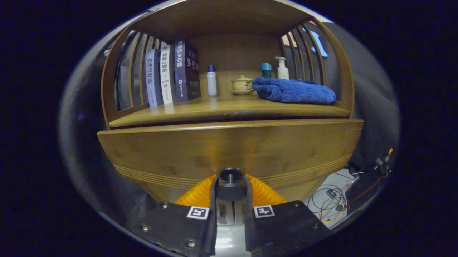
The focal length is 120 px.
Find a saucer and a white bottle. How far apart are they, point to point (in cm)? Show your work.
Saucer: at (237, 92), depth ≈ 38.0 cm
White bottle: at (282, 70), depth ≈ 35.8 cm
Offset in the image plane ≈ 21.0 cm
Depth offset = 38.0 − 35.8 = 2.2 cm
Total distance = √(offset in the image plane² + depth offset²) = √(21.0² + 2.2²) = 21.1 cm
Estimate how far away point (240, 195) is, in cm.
11.8
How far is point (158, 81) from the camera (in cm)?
30.1
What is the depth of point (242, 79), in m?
0.352
